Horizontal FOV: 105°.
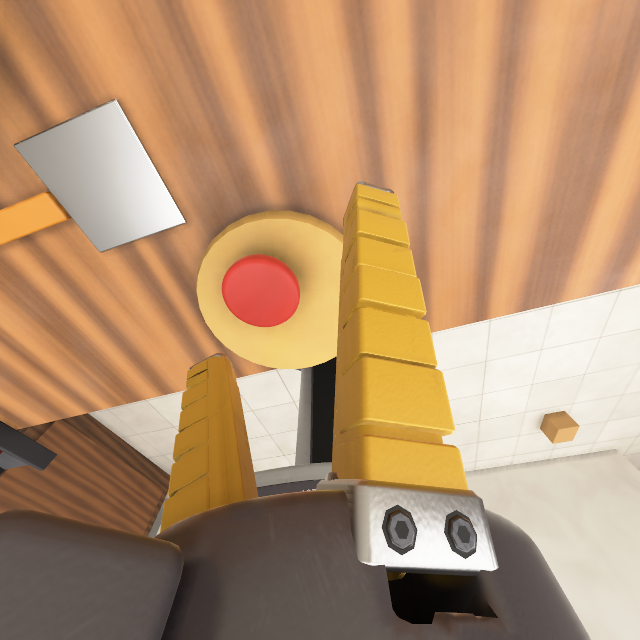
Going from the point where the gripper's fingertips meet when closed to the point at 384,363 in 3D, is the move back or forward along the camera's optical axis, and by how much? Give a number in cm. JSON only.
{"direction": "back", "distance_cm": 9.6}

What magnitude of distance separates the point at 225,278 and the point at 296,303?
0.05m

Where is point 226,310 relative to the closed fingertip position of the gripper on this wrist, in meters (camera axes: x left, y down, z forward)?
(0.079, -0.017, 0.058)

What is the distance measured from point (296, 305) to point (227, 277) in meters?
0.05

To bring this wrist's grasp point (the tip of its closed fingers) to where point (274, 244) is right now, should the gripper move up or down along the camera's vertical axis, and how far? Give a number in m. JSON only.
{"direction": "up", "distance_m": 0.062}

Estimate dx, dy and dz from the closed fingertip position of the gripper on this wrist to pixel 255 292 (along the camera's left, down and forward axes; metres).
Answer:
(0.044, -0.027, 0.018)

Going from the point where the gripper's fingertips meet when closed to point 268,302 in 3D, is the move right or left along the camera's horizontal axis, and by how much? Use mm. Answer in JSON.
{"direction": "left", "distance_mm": 37}

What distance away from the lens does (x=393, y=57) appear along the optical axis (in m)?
0.13

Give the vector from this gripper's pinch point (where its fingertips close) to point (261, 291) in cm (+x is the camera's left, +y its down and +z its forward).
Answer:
(4.0, -2.7, 1.7)

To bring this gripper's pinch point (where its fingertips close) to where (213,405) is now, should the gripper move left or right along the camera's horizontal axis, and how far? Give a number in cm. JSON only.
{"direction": "left", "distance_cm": 5.0}

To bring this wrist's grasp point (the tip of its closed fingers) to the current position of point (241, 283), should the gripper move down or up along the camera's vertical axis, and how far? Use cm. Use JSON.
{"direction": "up", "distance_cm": 3.2}

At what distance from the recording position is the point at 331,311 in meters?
0.20

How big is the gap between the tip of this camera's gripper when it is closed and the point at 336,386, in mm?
76

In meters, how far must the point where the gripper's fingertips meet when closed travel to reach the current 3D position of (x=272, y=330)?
0.08

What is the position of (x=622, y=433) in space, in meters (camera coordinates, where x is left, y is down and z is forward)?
(-2.317, 0.869, 1.860)

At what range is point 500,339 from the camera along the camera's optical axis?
133.8cm

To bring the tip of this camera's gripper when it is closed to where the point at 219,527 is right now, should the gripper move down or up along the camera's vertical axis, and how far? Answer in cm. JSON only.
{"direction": "down", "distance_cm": 2.1}

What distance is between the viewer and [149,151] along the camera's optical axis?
15.2 cm

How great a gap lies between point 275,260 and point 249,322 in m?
0.05

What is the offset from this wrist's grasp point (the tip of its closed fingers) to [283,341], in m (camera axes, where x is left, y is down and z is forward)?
(0.035, 0.011, 0.076)
